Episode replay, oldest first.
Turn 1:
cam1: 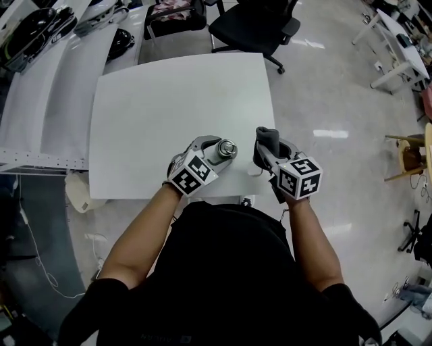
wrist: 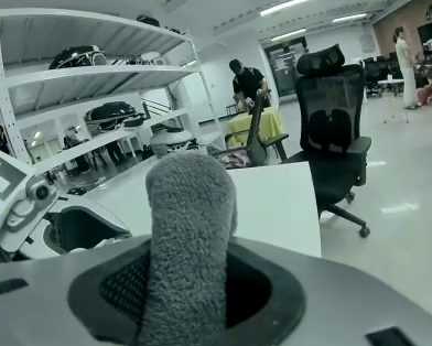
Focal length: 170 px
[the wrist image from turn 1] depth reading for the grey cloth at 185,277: 66 mm
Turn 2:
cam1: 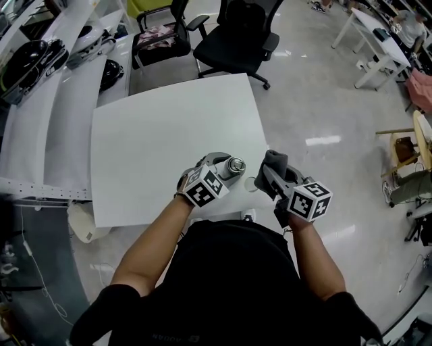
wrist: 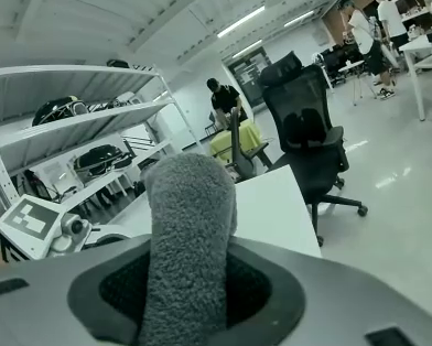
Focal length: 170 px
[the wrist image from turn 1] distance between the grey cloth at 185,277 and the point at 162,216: 29 mm
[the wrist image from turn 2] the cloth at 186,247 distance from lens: 66 mm
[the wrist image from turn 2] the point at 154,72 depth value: 1783 mm
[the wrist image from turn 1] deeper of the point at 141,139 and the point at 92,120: The point at 141,139
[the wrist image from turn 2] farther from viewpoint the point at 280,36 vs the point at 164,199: The point at 280,36
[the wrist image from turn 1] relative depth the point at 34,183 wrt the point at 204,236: 50 mm
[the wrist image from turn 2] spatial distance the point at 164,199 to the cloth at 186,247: 24 mm
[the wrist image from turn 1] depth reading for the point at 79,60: 651 mm
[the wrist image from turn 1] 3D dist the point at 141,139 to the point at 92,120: 3626 mm
